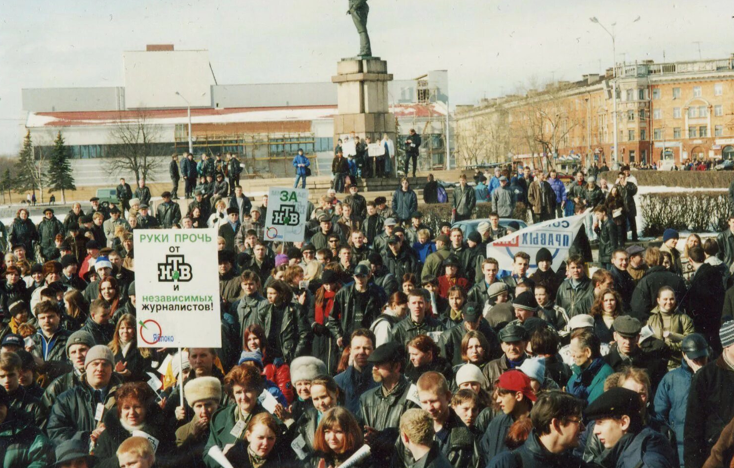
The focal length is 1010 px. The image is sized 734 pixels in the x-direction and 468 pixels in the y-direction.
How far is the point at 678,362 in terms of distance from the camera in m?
7.87

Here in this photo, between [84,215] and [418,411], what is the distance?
1445cm

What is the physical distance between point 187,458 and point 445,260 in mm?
5940

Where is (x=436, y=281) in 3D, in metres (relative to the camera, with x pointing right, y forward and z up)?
(0.68, 9.92, -0.47)

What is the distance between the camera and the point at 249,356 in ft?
24.9

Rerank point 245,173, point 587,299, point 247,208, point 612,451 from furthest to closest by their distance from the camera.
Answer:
point 245,173
point 247,208
point 587,299
point 612,451

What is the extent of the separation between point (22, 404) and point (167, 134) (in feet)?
233

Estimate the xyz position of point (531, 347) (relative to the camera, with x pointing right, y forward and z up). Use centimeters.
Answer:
(116, 704, -80)

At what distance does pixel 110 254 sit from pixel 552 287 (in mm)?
5553

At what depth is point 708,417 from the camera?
250 inches

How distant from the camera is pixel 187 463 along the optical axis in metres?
5.94

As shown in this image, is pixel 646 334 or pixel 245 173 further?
pixel 245 173

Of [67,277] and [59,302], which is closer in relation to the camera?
[59,302]

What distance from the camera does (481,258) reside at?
1231 centimetres

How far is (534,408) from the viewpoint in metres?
4.69

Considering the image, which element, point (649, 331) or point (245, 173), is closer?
point (649, 331)

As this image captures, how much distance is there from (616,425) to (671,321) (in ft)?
11.5

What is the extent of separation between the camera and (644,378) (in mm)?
5925

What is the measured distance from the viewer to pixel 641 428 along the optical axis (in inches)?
199

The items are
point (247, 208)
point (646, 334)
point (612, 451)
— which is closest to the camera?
point (612, 451)

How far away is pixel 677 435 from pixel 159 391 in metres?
3.71

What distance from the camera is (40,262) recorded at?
1807cm

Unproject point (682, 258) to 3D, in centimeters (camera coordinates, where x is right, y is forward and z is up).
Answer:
(512, 1621, -40)
